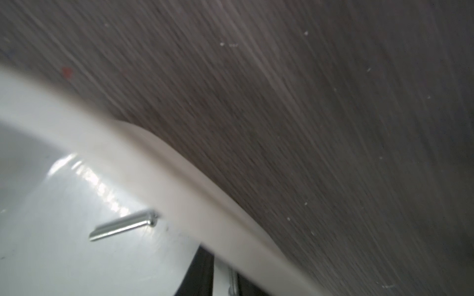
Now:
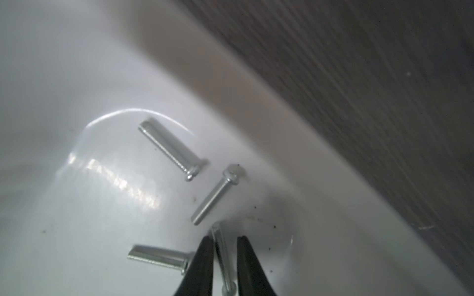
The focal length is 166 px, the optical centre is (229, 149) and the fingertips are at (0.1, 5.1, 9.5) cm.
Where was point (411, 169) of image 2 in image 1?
[378, 235]
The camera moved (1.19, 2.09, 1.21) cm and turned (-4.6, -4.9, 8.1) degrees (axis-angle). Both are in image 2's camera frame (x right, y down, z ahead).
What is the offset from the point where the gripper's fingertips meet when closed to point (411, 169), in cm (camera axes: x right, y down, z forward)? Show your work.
Same point in image 1: (378, 235)
Lens distortion: small, but non-square pixels can throw off triangulation
Estimated depth: about 10.3 cm
Right of the camera = (x - centre x) * depth / focal length = (411 - 229) * 10.3 / 166 = 11.3 cm
Down from the camera = (y - centre y) * depth / focal length = (169 - 149) * 10.3 / 166 = 1.2 cm
From the fingertips = (right, down, depth) - fingertips = (11.3, 1.2, 10.3) - (0.1, 5.1, 9.5) = (11.2, -3.9, 0.8) cm
Between the fingers? no
